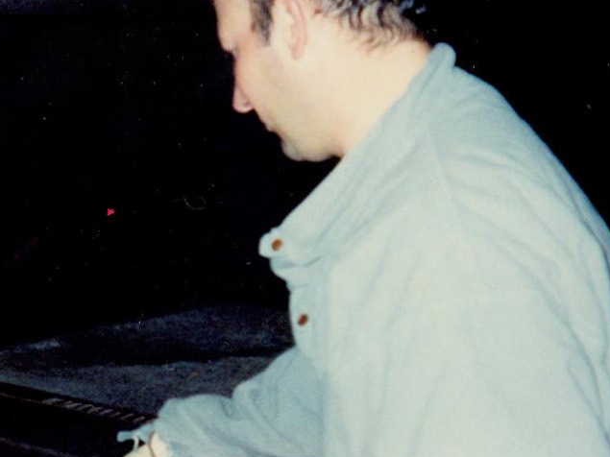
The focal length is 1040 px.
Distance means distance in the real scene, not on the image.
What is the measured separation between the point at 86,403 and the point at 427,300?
229cm

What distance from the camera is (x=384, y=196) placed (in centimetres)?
172

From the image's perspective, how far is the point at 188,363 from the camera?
4243mm

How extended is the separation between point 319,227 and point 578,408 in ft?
1.89

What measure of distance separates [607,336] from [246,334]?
3318 mm

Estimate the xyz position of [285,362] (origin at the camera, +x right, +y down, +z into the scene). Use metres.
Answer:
(-0.05, 0.33, 2.55)

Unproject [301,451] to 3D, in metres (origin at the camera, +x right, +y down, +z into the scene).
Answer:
(-0.01, 0.54, 2.53)

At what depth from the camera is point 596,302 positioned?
63.3 inches

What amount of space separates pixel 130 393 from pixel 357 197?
2.16 m

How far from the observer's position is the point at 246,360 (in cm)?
430

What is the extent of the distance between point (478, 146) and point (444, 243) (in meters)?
0.21

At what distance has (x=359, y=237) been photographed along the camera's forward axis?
5.57ft

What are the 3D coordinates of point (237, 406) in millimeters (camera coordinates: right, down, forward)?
(-170, 445, 2591)

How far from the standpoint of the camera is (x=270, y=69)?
6.43ft

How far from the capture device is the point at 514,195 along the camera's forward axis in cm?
159

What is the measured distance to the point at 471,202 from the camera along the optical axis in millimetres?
1569

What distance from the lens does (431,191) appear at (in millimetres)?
1598
